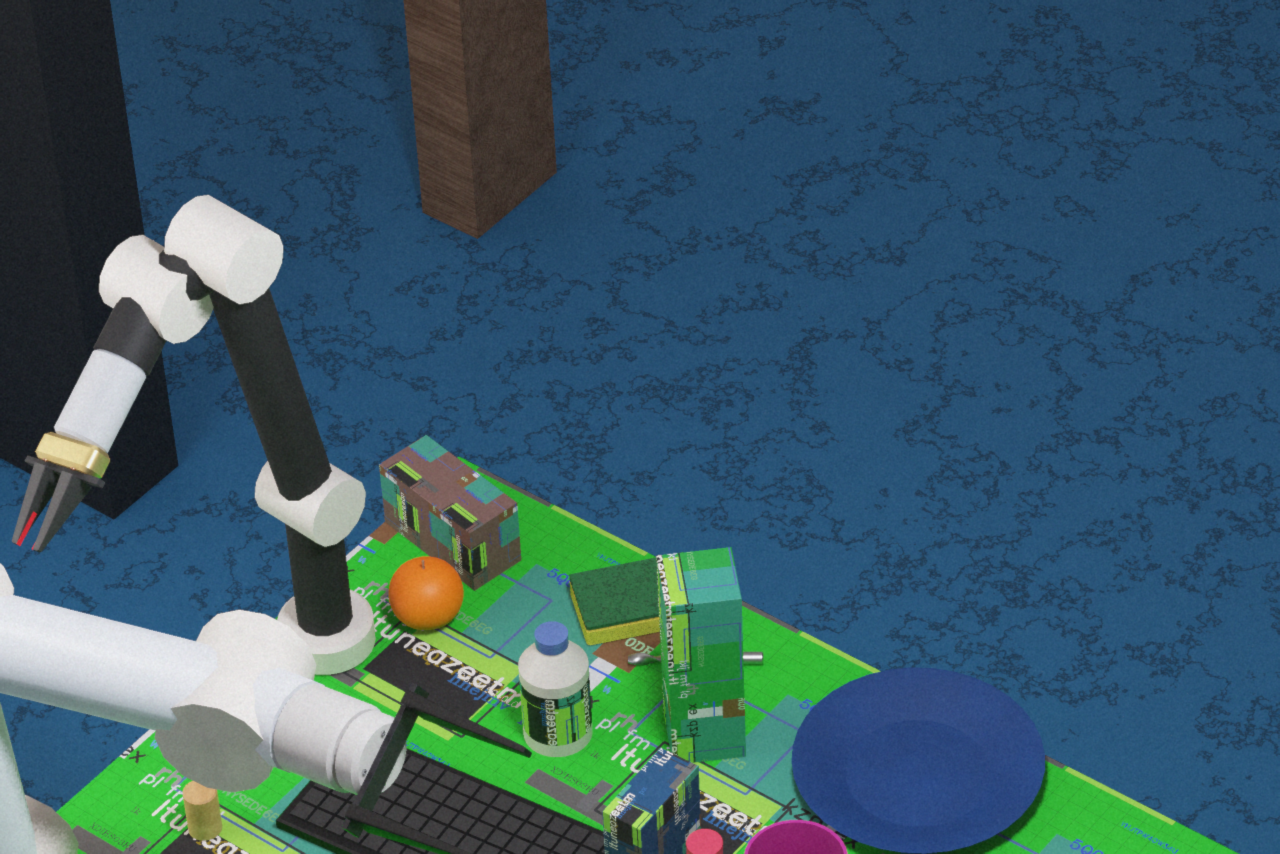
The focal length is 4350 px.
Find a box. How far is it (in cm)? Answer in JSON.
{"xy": [702, 654], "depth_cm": 382.1}
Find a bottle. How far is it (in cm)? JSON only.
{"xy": [555, 693], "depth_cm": 386.9}
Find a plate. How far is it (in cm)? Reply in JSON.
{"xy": [918, 760], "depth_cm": 390.1}
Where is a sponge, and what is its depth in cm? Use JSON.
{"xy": [617, 601], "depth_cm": 403.1}
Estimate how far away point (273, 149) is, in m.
5.75
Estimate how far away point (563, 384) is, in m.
5.39
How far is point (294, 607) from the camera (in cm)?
402.8
